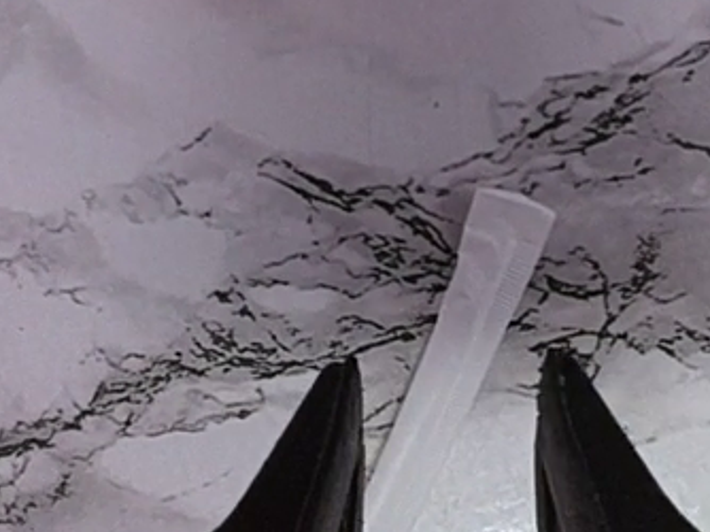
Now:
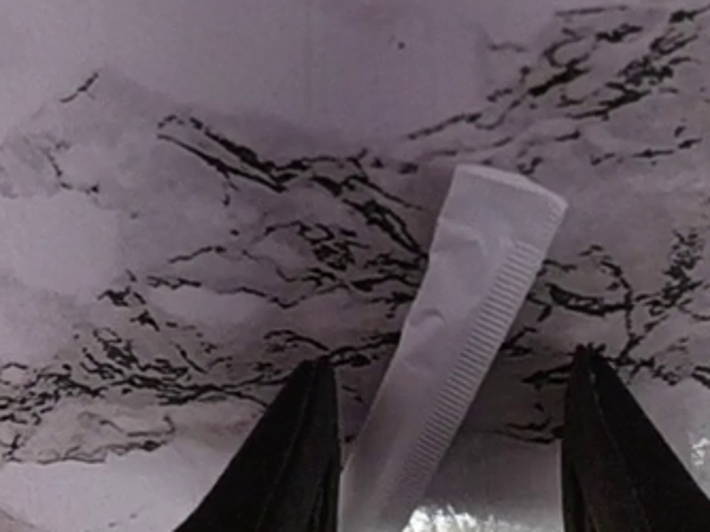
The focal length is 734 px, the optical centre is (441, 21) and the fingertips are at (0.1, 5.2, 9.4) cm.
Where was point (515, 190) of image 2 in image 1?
[519, 205]
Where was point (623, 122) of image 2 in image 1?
[597, 156]
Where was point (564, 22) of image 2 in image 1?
[552, 85]
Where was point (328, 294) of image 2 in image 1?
[385, 287]
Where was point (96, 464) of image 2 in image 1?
[198, 433]
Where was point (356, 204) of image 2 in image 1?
[405, 219]
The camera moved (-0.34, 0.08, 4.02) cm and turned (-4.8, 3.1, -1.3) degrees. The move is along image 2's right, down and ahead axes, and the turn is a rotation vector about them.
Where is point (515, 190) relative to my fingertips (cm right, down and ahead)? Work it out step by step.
Same point in image 1: (519, 205)
Lens distortion: too large to triangulate
Depth ≈ 9.7 cm
Right of the camera = (x - centre x) × depth / focal length = (515 - 441) × 9.7 / 734 = 1.0 cm
Down from the camera = (y - centre y) × depth / focal length = (190 - 21) × 9.7 / 734 = 2.2 cm
Offset = (right, down, depth) - fingertips = (1.0, 2.2, 9.7) - (0.1, 5.2, 9.4) = (0.9, -3.0, 0.3) cm
Between the fingers? no
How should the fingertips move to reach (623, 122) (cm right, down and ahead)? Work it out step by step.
Same point in image 1: (597, 156)
Lens distortion: small
Without the rotation = (597, 156) rotated by (4.8, -3.1, 1.3) degrees = (552, 95)
Disparity in x = 552 - 623 = -71 px
Pixels from centre = 552 - 441 = 111 px
Depth = (focal length × move right - pixels from centre × move ahead) / disparity = (734 × (-0.34) - 111 × 4.02) / (-71) = (-249.56 - 446.22) / (-71) = -695.78 / (-71) = 9.8 cm
Right of the camera = (x - centre x) × depth / focal length = (623 - 441) × 9.8 / 734 = 2.4 cm
Down from the camera = (y - centre y) × depth / focal length = (122 - 21) × 9.8 / 734 = 1.3 cm
Offset = (right, down, depth) - fingertips = (2.4, 1.3, 9.8) - (0.1, 5.2, 9.4) = (2.3, -3.9, 0.4) cm
Between the fingers? no
